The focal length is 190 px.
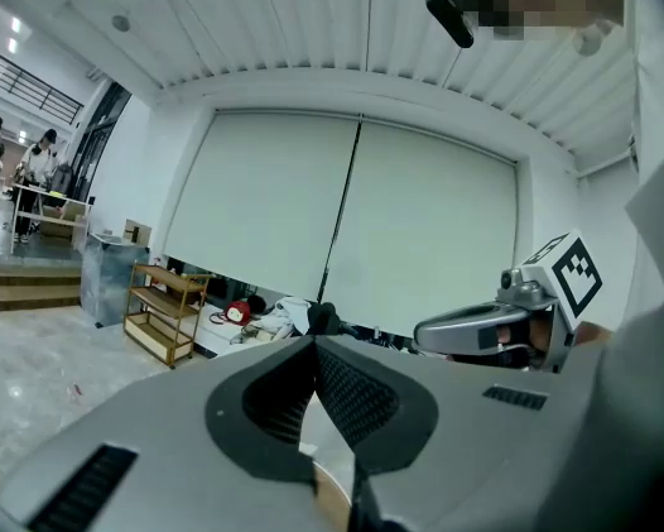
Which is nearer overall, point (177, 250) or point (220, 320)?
point (220, 320)

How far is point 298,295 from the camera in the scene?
1.594 metres

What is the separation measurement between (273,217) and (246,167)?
0.608m

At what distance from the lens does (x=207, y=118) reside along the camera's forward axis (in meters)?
1.505

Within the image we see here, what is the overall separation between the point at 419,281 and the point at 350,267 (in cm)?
58.6

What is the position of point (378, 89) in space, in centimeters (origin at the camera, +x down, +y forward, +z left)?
(-150.1, 124.0, -44.7)

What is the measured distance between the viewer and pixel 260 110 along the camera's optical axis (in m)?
1.549

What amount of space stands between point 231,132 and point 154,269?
5.255 feet

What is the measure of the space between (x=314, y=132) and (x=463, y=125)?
1411 mm

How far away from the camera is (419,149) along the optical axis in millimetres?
1520

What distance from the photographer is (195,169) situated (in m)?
1.576

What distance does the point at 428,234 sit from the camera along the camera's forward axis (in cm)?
152.7

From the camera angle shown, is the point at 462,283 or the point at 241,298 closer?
the point at 462,283

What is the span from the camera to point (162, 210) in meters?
1.407

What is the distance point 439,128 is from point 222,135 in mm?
2233

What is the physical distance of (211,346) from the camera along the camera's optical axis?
1.400m

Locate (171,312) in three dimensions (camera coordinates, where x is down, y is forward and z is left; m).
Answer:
(0.377, 1.106, 1.157)

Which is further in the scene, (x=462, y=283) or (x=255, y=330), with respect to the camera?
(x=462, y=283)

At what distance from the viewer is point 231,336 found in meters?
1.386

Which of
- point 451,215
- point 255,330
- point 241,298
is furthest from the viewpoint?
point 241,298

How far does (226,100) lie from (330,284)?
7.464 ft

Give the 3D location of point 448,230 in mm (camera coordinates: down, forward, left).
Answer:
(-283, 1519, -1010)

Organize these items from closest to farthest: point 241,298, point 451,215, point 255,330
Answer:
point 255,330 → point 451,215 → point 241,298
